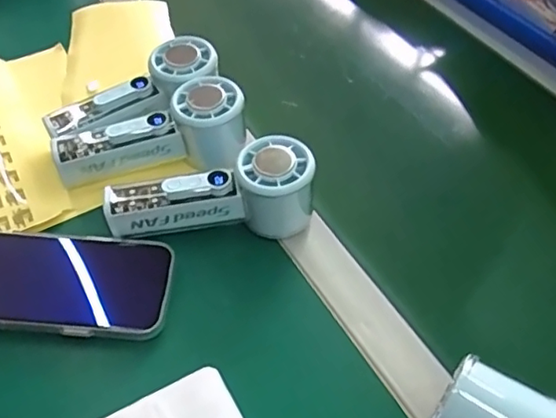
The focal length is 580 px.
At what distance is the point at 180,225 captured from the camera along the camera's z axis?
1.433 ft

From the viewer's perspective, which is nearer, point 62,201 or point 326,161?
point 62,201

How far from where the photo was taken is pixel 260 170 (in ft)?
1.362

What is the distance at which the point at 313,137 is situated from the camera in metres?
1.142

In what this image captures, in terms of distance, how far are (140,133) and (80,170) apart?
5.6 centimetres

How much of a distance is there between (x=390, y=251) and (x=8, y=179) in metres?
0.842

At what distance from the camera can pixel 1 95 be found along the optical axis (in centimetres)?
53.0

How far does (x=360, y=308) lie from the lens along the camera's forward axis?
440 millimetres

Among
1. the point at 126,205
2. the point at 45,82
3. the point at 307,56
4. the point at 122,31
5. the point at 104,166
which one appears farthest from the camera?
the point at 307,56

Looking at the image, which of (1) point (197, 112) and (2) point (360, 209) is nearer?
(1) point (197, 112)

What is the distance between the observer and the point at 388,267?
3.855 feet

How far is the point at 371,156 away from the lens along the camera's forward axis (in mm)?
1120

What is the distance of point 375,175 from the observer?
1125 millimetres

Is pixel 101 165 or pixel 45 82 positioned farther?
pixel 45 82

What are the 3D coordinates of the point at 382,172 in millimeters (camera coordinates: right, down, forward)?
(201, -71, 1121)

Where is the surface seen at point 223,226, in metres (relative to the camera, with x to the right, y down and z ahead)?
(-0.042, 0.014, 0.448)

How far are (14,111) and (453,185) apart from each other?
2.675ft

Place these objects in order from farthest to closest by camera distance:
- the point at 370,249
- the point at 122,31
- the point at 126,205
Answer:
1. the point at 370,249
2. the point at 122,31
3. the point at 126,205

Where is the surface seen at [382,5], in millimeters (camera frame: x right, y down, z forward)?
(167, -324, 921)

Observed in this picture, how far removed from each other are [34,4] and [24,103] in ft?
0.712

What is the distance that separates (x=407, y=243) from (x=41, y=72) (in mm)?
793

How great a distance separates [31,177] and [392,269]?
0.843 metres

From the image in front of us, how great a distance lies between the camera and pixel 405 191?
112.5 cm
